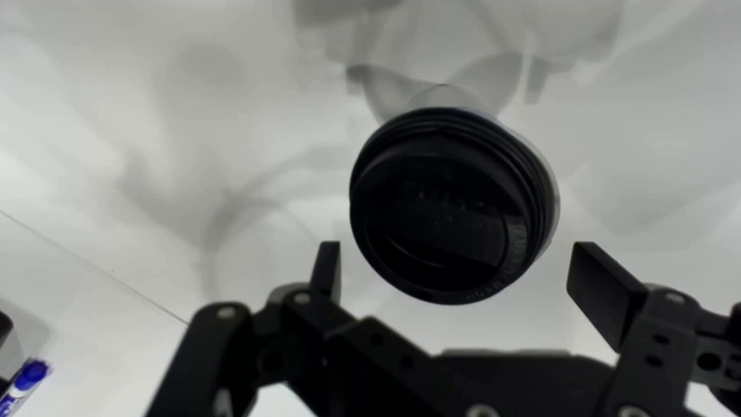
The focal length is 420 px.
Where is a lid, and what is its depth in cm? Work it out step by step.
Pixel: (440, 215)
Opposite edges: (371, 136), (524, 272)
Size in the image = sqrt((524 - 371)^2 + (272 - 136)^2) = 205 px
Physical size ≈ 7.5 cm
Distance = focal length * physical size / size in the image = 420 * 7.5 / 205 = 15.4 cm
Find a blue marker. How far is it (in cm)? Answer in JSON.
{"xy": [26, 379], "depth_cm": 36.1}
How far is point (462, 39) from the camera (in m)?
0.216
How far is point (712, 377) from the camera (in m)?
0.115
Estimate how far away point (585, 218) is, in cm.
26.7
